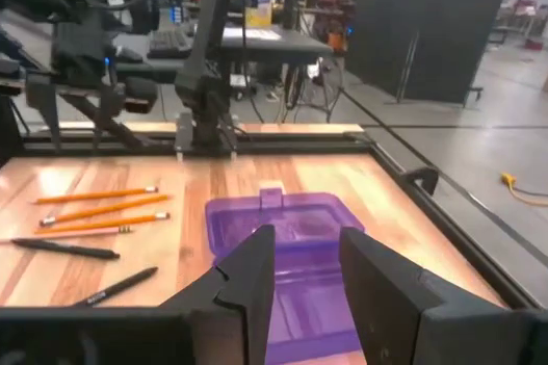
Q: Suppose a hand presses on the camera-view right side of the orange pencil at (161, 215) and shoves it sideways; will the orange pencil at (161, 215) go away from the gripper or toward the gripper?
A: Away from the gripper
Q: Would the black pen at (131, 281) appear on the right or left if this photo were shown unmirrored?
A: Left
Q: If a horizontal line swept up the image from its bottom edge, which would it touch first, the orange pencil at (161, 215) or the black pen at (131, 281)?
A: The black pen
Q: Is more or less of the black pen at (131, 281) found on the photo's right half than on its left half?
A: Less
